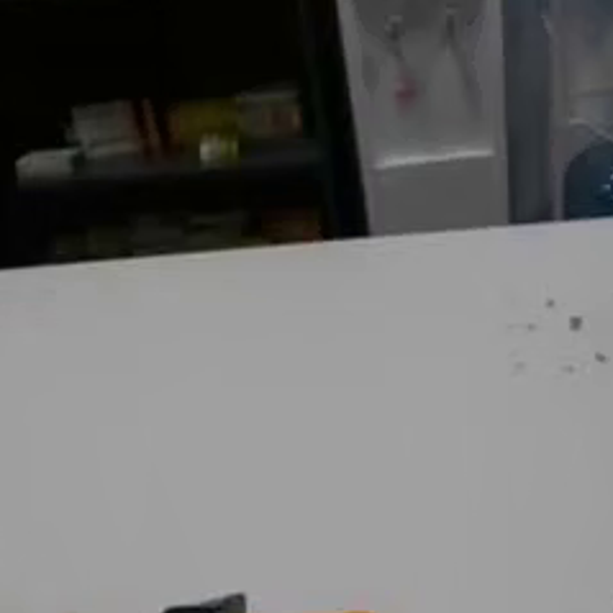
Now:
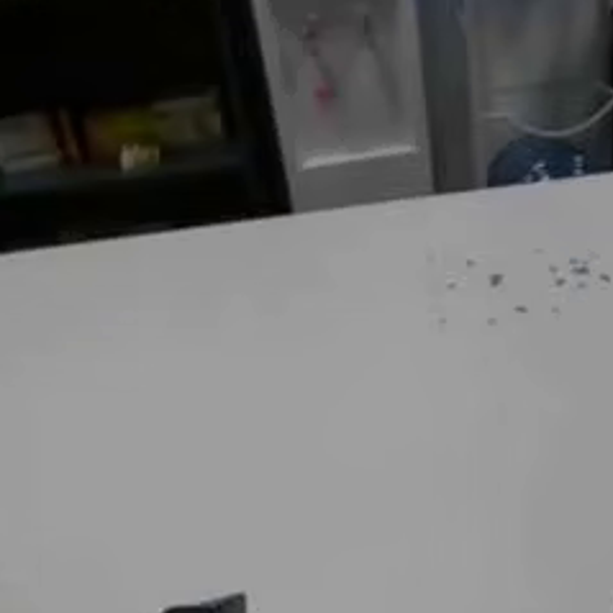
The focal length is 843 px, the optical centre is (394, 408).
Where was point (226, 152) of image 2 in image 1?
[304, 147]
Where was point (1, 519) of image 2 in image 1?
[78, 543]
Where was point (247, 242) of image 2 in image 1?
[325, 264]
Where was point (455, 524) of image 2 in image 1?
[523, 587]
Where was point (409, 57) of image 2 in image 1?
[491, 61]
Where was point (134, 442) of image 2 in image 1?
[208, 472]
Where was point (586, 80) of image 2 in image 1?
out of view
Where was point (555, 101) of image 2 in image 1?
out of view
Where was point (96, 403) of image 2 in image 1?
[172, 428]
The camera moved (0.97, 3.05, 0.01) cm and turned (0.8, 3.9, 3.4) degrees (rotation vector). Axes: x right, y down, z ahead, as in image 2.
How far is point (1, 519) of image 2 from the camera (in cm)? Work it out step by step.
Match in image 1: (78, 543)
Lens distortion: small
Without the rotation = (78, 543) rotated by (-0.8, -3.9, -3.4) degrees = (19, 580)
Parallax in y = 580 - 519 = 61 px
Pixels from centre = 580 - 408 = 172 px
Depth = (focal length * move down - pixels from centre * move ahead) / parallax = (843 * 3.05 - 172 * 0.01) / 61 = (2571.15 - 1.72) / 61 = 2569.43 / 61 = 42.1 cm
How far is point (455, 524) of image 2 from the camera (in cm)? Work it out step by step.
Match in image 1: (523, 587)
Lens distortion: small
Without the rotation = (523, 587) rotated by (-0.8, -3.9, -3.4) degrees = (476, 592)
Parallax in y = 592 - 524 = 68 px
Pixels from centre = 592 - 408 = 184 px
Depth = (focal length * move down - pixels from centre * move ahead) / parallax = (843 * 3.05 - 184 * 0.01) / 68 = (2571.15 - 1.84) / 68 = 2569.31 / 68 = 37.8 cm
